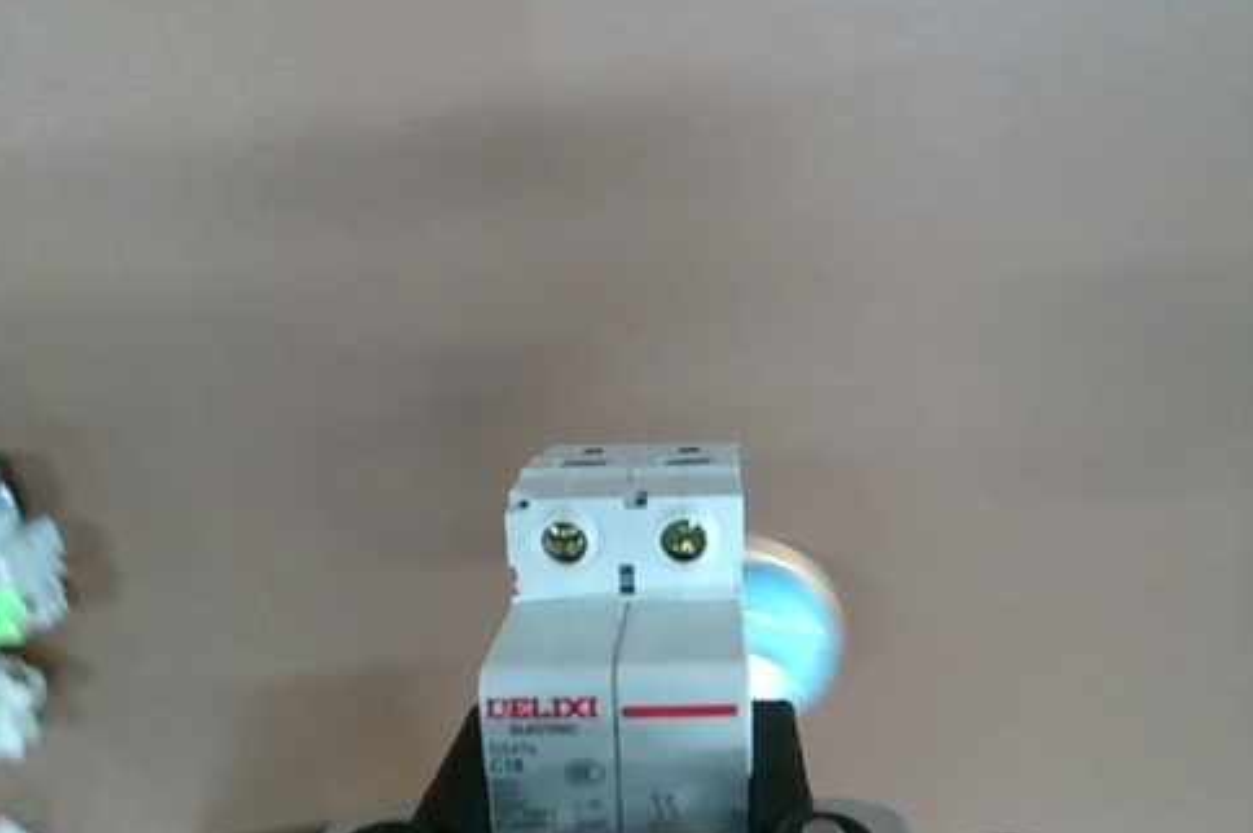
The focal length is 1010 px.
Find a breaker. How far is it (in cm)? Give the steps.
Position in the image: (617, 689)
Opposite edges: (483, 722), (749, 718)
Apparent size = sqrt((749 - 483)^2 + (722 - 718)^2) = 266 px
True size: about 3.5 cm
Distance from the camera = focal length * true size / apparent size = 1010 * 3.5 / 266 = 13.3 cm
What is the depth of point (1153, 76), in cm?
31.0
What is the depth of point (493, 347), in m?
0.346
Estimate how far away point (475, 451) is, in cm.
35.9
